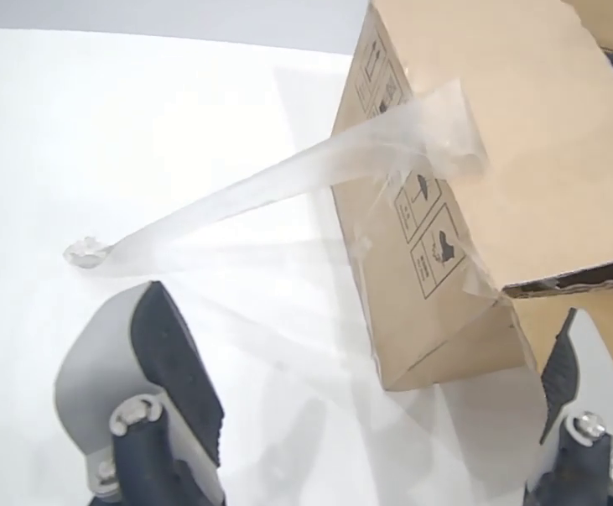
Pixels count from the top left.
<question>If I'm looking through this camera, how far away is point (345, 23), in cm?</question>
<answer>179.1 centimeters.</answer>
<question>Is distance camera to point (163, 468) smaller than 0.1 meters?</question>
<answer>Yes.</answer>
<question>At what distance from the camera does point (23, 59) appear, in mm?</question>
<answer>414 millimeters.</answer>
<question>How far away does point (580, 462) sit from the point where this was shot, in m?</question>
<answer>0.069 meters.</answer>
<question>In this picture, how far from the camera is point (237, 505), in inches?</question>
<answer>9.3 inches.</answer>
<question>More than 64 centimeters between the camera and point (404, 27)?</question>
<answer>No.</answer>
